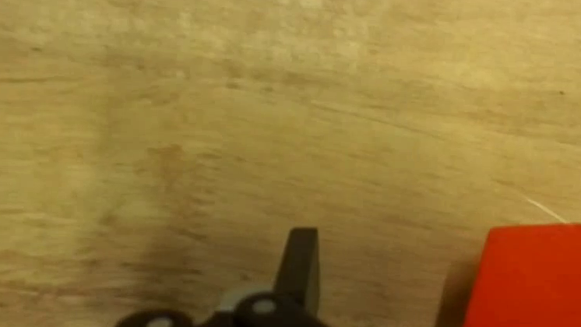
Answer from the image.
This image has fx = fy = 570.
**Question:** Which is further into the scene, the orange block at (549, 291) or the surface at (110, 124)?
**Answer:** the surface at (110, 124)

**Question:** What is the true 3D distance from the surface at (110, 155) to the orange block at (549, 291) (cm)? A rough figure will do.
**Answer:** 12 cm

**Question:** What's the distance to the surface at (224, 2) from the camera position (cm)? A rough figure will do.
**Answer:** 17 cm

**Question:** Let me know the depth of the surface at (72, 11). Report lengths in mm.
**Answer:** 170 mm

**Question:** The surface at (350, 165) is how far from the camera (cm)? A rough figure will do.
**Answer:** 17 cm

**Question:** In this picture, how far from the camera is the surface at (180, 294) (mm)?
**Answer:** 159 mm

